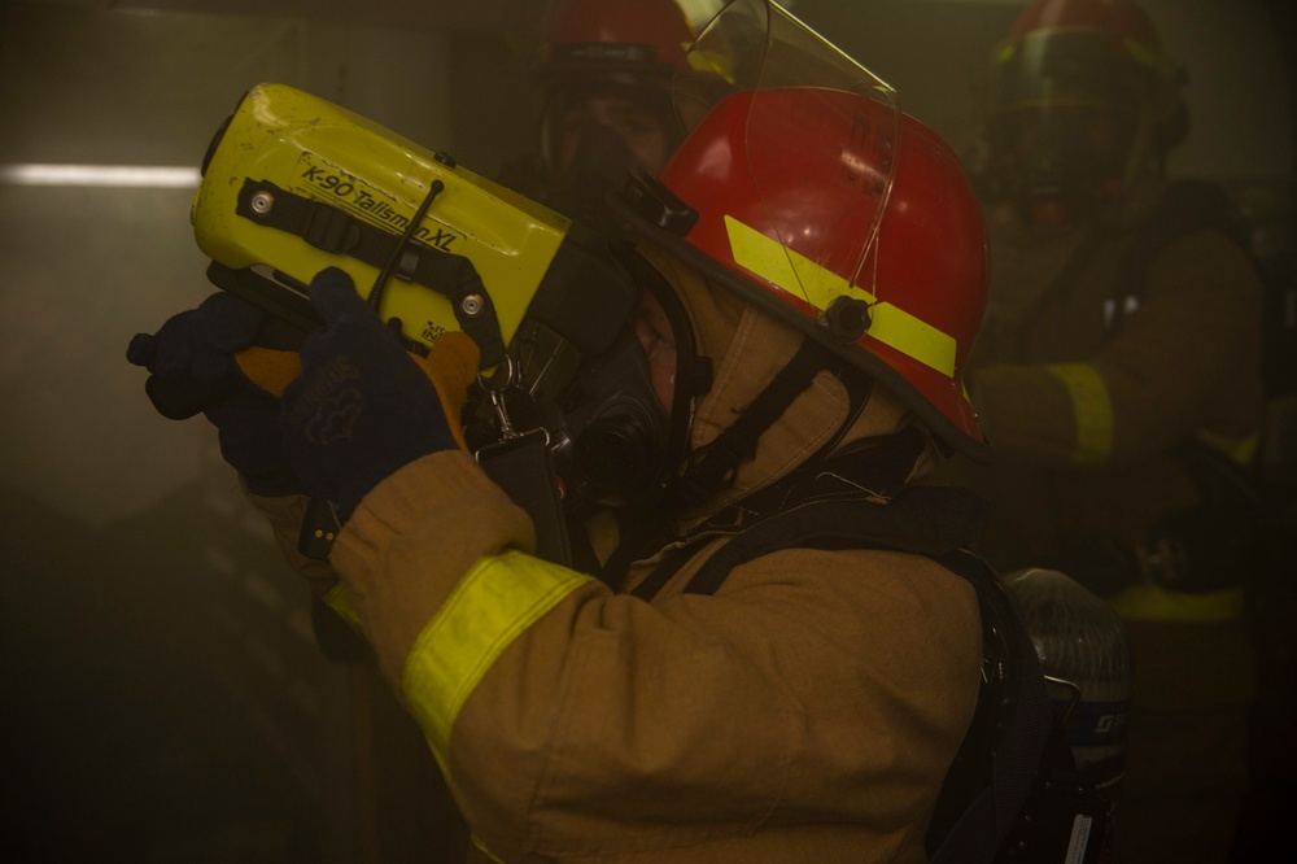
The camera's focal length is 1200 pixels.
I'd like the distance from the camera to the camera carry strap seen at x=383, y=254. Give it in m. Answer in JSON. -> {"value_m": 0.940}
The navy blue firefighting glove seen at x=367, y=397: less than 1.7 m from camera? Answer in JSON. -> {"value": true}
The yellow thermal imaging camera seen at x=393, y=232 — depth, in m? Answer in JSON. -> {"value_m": 0.940}
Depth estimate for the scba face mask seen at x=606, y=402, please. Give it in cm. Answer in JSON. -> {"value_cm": 98.6}
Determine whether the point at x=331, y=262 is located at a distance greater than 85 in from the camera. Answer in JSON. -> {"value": false}
